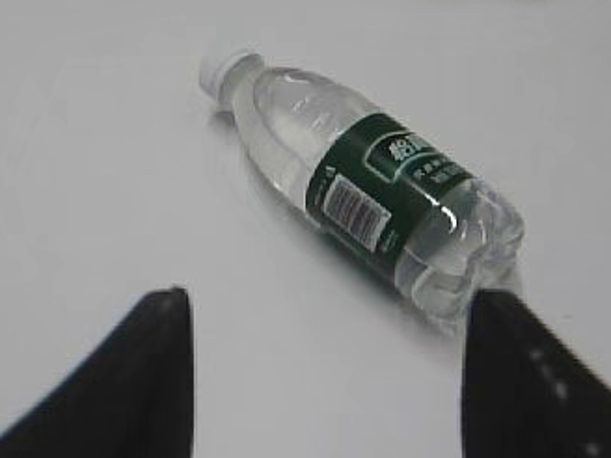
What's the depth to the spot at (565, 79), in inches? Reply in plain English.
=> The camera sees the spot at (565, 79) at a depth of 19.2 inches.
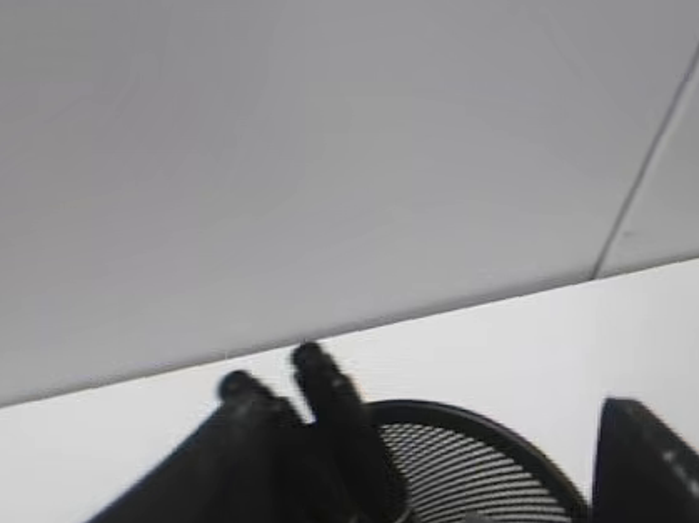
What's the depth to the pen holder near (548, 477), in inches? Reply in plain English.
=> The camera sees the pen holder near (548, 477) at a depth of 7.3 inches.
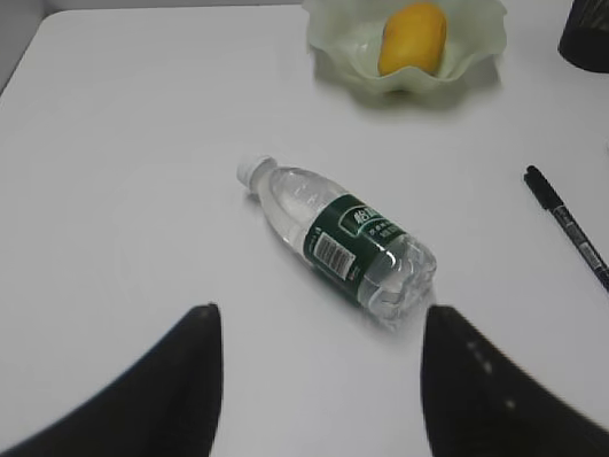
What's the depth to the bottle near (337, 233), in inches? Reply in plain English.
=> The camera sees the bottle near (337, 233) at a depth of 15.2 inches.
